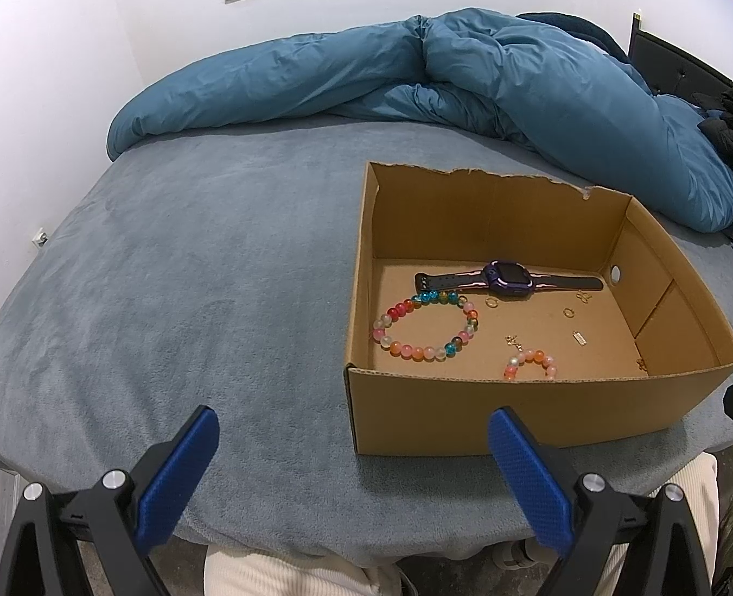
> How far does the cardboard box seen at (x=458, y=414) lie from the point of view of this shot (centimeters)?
15.8
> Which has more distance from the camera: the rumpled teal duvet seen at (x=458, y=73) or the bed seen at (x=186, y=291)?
rumpled teal duvet
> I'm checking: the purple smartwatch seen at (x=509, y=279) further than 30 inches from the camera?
no
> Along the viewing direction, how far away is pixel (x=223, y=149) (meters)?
0.600
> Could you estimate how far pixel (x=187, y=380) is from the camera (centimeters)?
25.2
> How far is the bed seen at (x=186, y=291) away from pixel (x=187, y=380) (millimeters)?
115
